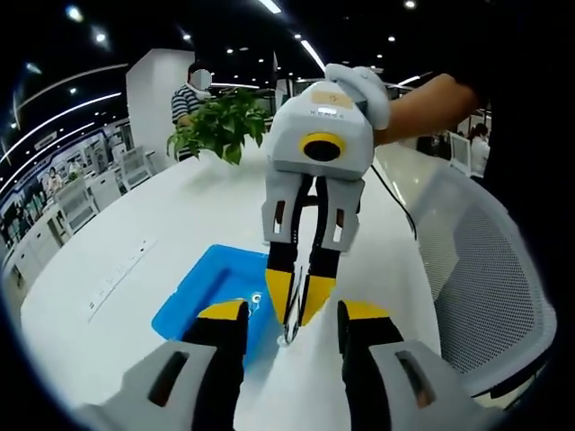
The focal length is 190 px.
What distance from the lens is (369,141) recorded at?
0.10 metres

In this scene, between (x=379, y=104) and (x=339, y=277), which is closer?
(x=379, y=104)

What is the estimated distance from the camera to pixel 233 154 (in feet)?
1.96

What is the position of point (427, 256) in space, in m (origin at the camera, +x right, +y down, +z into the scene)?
(0.273, 0.081, 0.306)

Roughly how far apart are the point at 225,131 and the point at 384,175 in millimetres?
586

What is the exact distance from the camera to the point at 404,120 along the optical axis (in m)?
0.19

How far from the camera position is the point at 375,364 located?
0.155 ft

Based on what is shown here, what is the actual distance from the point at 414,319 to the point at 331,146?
9.99 inches

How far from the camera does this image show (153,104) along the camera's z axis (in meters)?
2.00

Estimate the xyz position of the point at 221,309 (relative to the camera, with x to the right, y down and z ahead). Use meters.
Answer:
(-0.039, 0.051, 0.091)

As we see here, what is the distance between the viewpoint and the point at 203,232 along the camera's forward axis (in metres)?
0.40

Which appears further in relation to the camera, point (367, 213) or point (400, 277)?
point (367, 213)

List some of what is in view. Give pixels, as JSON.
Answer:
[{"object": "washer", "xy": [256, 297]}, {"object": "mesh chair", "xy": [490, 270]}]

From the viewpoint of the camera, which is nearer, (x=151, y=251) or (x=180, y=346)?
(x=180, y=346)

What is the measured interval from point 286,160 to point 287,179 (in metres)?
0.03

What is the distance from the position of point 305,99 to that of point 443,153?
5.34 metres

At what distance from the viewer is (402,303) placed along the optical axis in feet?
0.73

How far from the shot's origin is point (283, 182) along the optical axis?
0.506 ft
